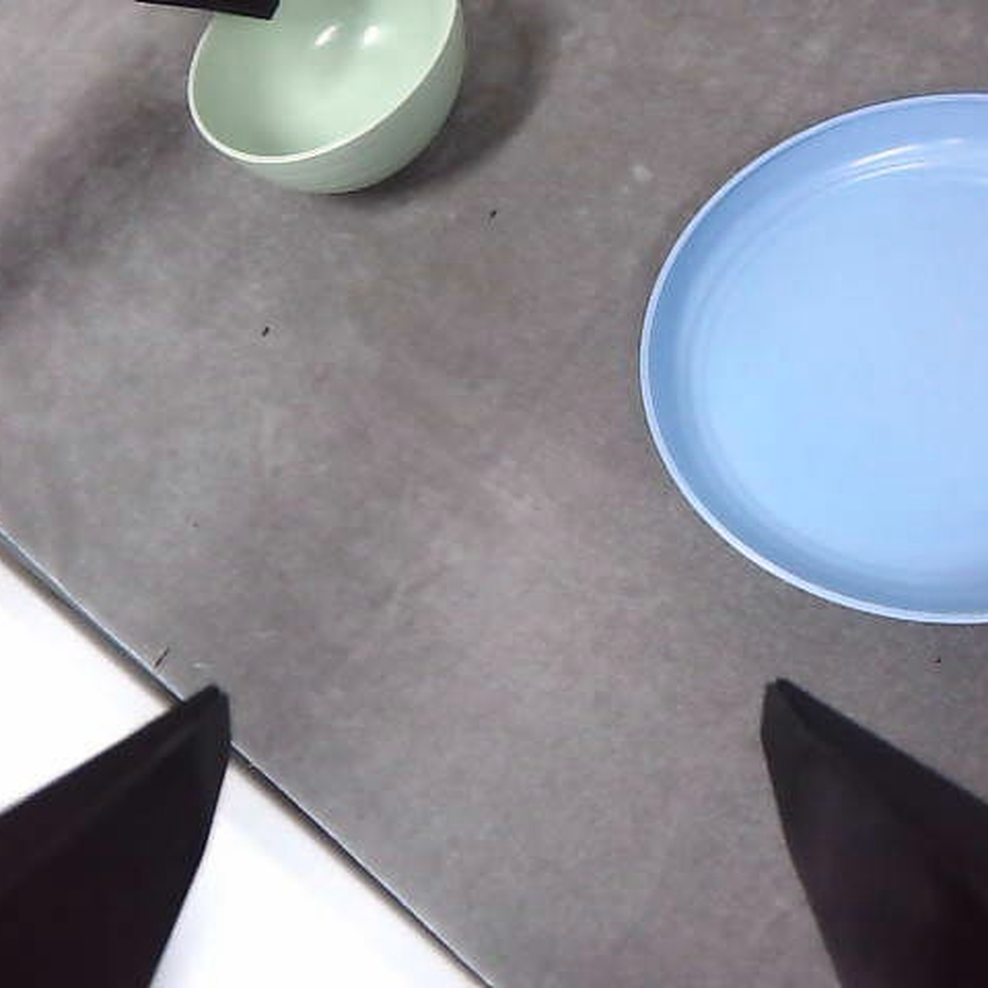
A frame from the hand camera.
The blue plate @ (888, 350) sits 28.0 centimetres from the gripper's fingertips.
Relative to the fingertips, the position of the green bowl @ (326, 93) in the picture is higher.
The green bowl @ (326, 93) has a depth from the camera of 49.2 centimetres.
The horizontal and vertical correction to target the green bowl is 8.9 centimetres left and 9.0 centimetres up.
